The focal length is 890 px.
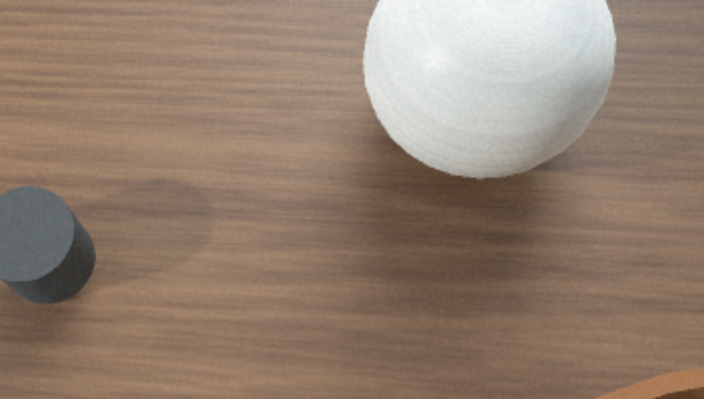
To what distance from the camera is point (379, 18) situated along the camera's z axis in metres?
0.206

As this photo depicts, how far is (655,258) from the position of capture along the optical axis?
231mm

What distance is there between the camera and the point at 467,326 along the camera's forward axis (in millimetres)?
223

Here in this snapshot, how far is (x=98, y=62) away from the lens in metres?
0.245

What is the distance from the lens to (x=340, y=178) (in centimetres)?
23.6

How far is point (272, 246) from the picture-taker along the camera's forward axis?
228 mm

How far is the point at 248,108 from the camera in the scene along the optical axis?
0.242m

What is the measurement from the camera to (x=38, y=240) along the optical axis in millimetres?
203
